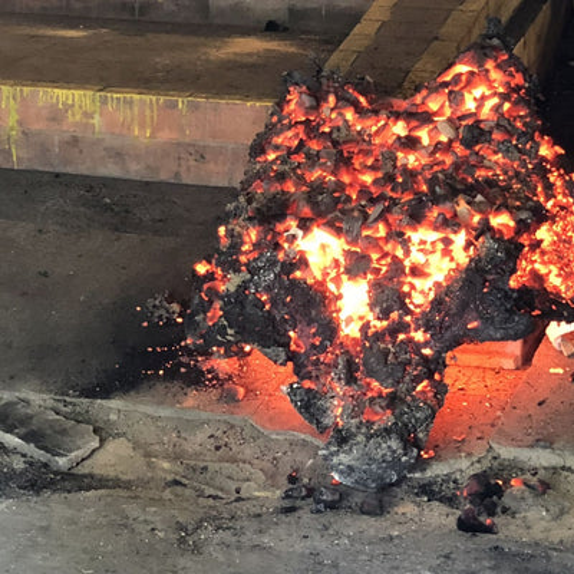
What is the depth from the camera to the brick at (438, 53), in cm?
1014.8
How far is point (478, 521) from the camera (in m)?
6.504
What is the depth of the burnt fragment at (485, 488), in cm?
670.7
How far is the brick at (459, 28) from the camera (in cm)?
1054.7
